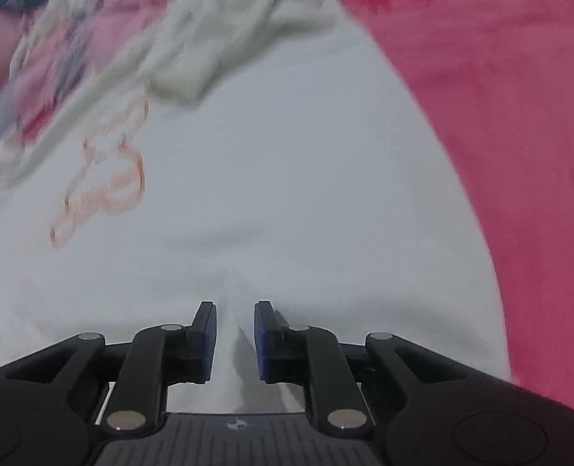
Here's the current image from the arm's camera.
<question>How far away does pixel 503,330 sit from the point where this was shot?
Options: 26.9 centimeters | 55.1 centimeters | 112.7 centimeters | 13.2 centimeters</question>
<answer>13.2 centimeters</answer>
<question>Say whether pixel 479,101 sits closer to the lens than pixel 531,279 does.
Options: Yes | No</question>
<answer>No</answer>
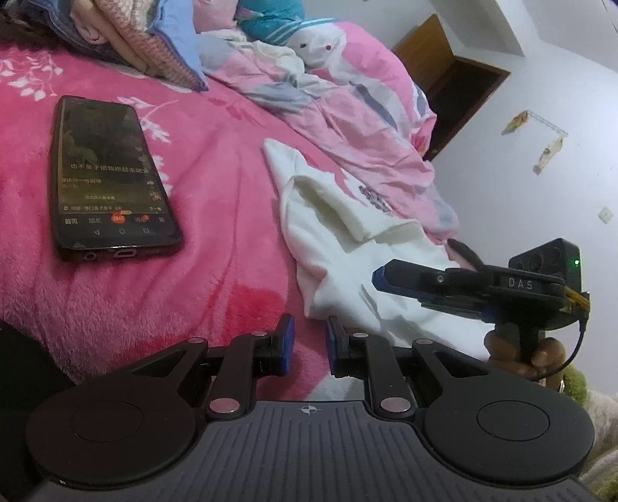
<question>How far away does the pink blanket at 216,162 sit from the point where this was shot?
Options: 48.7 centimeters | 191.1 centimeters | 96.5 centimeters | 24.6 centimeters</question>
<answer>24.6 centimeters</answer>
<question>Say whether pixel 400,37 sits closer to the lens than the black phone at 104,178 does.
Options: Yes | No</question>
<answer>No</answer>
